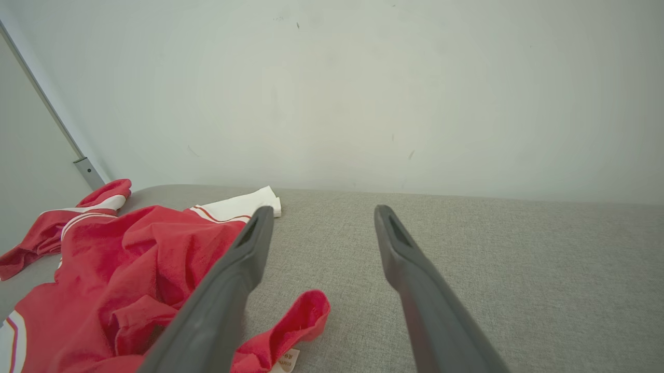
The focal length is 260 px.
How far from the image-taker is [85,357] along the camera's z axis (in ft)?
0.465

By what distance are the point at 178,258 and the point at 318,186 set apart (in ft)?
1.284

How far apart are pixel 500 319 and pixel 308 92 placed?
44.1cm

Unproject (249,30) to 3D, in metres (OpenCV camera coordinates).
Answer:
(-0.150, -0.286, 0.467)

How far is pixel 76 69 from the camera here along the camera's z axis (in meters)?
0.687

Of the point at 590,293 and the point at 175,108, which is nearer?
the point at 590,293

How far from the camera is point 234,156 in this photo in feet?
2.072

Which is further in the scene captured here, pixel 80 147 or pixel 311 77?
pixel 80 147

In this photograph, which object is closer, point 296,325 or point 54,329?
point 296,325

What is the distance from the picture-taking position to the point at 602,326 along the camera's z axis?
6.35 inches

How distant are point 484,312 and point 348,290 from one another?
4.09 inches

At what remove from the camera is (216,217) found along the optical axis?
35.5cm

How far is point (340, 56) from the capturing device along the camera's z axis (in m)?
0.434

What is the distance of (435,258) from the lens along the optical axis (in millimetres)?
236

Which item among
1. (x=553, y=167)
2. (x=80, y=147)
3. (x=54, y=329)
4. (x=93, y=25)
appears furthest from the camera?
(x=80, y=147)

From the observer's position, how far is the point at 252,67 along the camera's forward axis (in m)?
0.500

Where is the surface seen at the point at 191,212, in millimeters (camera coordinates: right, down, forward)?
(-200, 40, 364)

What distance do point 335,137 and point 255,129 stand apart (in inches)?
7.42

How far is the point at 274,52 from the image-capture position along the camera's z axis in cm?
47.1

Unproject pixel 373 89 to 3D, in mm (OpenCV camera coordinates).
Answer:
(74, -165, 441)

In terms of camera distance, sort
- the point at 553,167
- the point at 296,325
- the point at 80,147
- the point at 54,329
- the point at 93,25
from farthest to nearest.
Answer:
the point at 80,147
the point at 93,25
the point at 553,167
the point at 54,329
the point at 296,325

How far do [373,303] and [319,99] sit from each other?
38.3 centimetres

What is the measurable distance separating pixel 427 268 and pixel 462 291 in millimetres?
161
